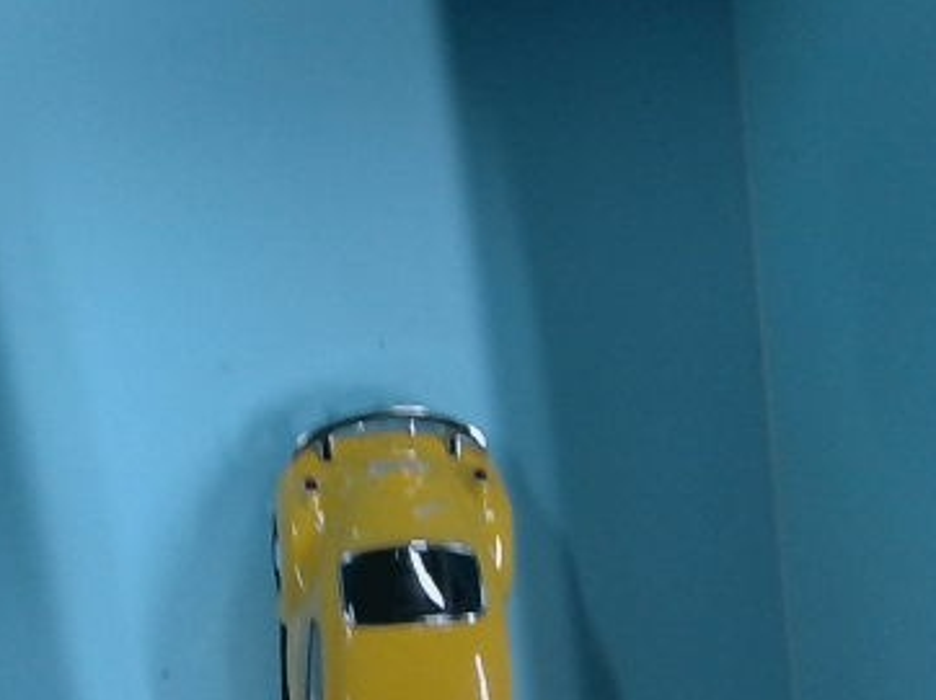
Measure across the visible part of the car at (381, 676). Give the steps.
Physical size ≈ 4.5 cm
Edges: (283, 676), (510, 676)
Apparent size = 510 − 283 = 227 px
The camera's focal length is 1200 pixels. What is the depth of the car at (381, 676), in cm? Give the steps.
Depth = focal length × physical size ÷ apparent size = 1200 × 4.5 ÷ 227 = 23.8 cm
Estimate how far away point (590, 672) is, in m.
0.27
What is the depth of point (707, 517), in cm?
26.9
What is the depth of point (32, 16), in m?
0.23
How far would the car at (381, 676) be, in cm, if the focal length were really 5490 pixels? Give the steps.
Depth = focal length × physical size ÷ apparent size = 5490 × 4.5 ÷ 227 = 108.8 cm
